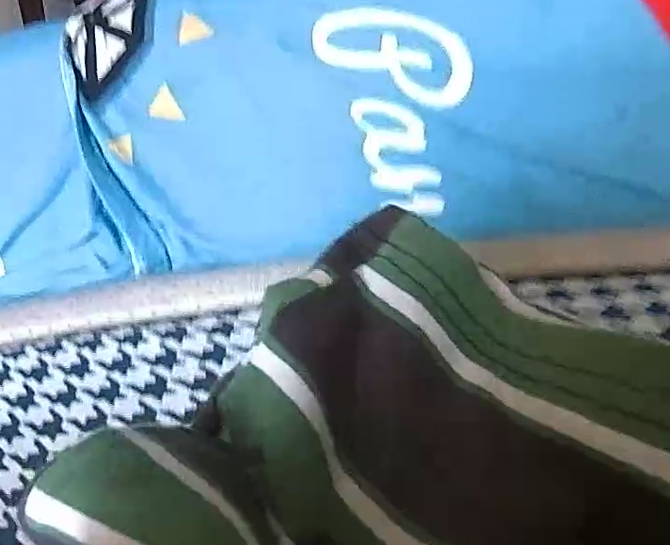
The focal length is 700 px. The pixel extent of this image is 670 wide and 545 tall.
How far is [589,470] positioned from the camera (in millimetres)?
135

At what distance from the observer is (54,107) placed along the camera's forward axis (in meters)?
0.383

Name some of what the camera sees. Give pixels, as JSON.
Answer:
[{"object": "striped cloth", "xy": [535, 423]}]

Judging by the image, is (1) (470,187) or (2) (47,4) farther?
(2) (47,4)

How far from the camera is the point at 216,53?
0.376 m

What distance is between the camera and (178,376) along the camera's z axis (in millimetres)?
333

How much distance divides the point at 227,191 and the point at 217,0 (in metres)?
0.112

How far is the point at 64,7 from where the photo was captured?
1638mm

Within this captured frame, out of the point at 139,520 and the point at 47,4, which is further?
the point at 47,4

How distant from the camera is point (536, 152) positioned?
381 mm

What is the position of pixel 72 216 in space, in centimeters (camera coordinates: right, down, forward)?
(-15.4, -3.6, 39.6)

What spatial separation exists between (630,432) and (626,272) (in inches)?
9.90

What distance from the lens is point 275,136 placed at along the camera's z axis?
0.383 m

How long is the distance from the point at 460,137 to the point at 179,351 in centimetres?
19.1

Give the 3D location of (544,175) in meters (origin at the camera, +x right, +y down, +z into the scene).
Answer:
(0.118, -0.057, 0.384)

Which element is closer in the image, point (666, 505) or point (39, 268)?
point (666, 505)

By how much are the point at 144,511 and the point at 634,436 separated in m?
0.097

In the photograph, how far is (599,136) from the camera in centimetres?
37.7
